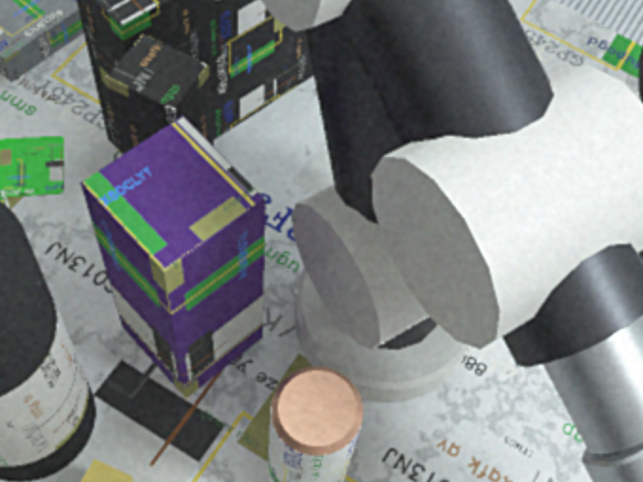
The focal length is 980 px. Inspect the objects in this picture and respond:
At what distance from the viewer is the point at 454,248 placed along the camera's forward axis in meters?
0.434

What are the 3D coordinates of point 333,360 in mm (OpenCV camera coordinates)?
(10, 83, 682)

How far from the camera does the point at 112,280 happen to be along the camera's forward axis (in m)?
0.644

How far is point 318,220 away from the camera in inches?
22.93

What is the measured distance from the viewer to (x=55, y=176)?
77.8cm

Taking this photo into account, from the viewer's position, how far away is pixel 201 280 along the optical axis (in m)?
0.567

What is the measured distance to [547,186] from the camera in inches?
16.69

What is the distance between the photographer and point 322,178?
0.793 m

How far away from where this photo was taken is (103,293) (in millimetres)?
734

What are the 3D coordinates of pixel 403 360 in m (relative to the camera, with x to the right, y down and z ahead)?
(0.059, 0.084, 0.685)

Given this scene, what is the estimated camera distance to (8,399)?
1.775ft
